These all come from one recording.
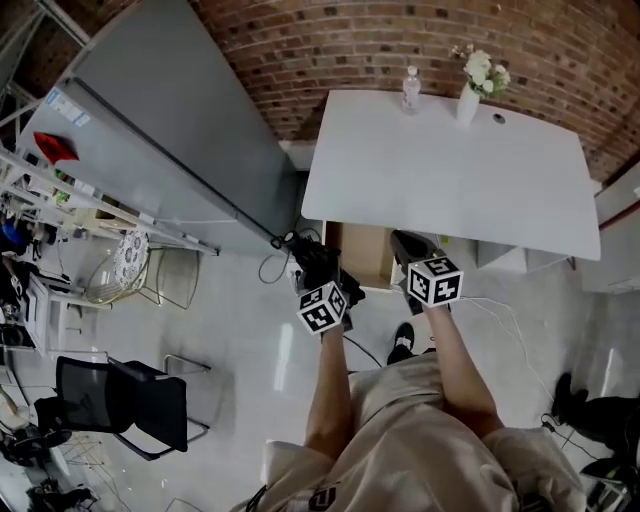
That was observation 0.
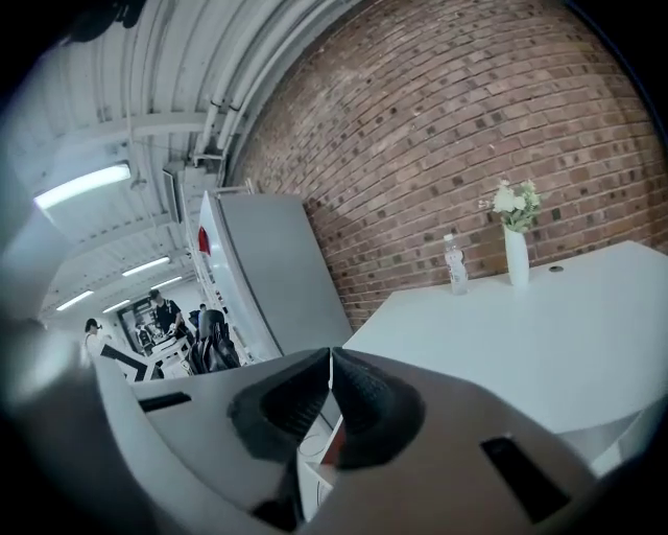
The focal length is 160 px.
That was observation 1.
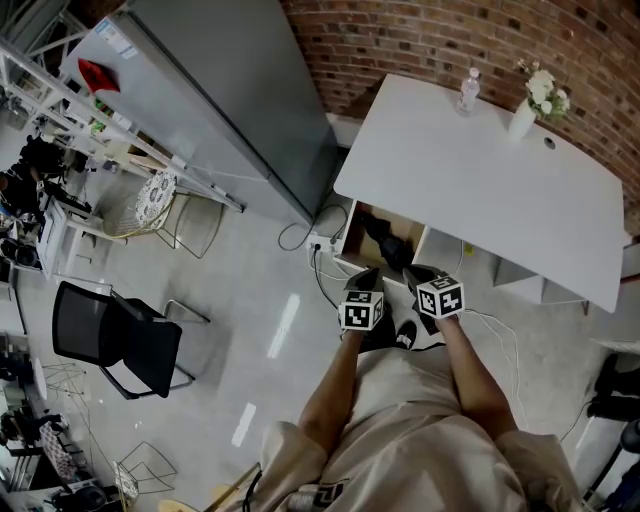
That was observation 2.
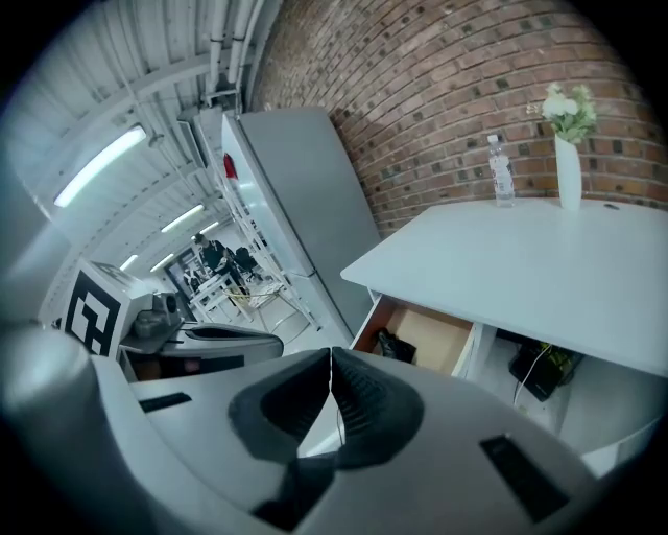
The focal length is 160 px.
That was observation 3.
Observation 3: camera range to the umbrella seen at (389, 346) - 40.7 cm
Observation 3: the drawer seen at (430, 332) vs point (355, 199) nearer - the drawer seen at (430, 332)
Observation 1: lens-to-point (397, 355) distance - 37.0 cm
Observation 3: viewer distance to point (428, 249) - 35.7 cm
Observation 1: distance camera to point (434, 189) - 53.9 cm
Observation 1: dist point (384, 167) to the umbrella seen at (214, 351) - 83.5 cm
